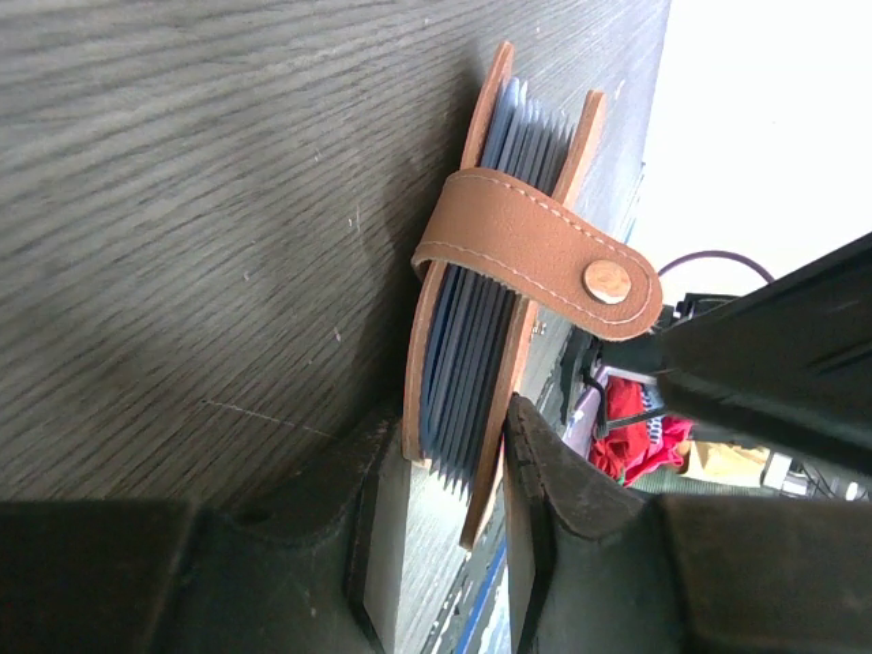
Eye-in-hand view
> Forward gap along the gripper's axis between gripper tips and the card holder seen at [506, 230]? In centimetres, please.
0.7
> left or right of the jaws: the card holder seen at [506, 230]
right
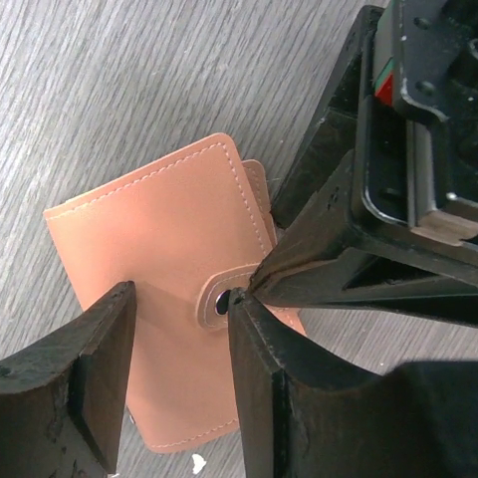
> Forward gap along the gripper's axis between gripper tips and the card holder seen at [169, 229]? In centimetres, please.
1.4
